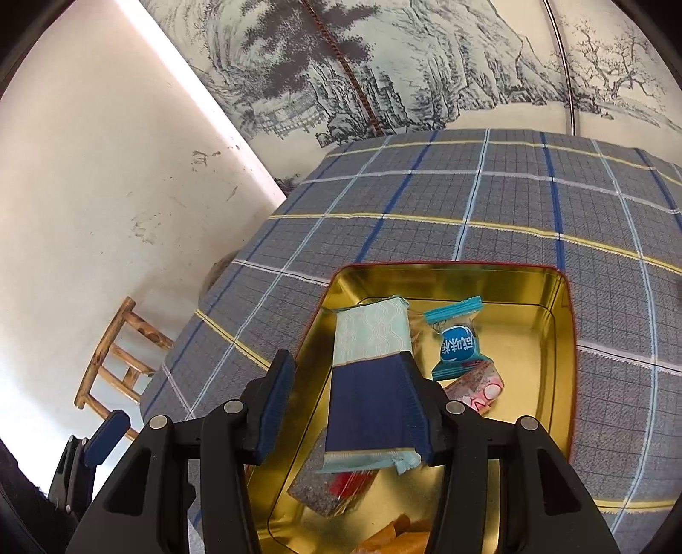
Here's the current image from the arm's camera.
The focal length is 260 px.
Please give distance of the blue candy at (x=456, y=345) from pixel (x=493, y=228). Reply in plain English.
The blue candy at (x=456, y=345) and pixel (x=493, y=228) sit about 5.7 inches from each other.
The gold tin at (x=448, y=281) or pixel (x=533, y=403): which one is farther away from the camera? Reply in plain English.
Seen from the camera, of the gold tin at (x=448, y=281) and pixel (x=533, y=403) the further one is the gold tin at (x=448, y=281).
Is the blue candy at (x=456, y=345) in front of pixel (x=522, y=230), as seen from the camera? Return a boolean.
true
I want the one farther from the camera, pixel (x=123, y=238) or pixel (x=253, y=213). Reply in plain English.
Of pixel (x=123, y=238) and pixel (x=253, y=213), the camera is farther from pixel (x=253, y=213).
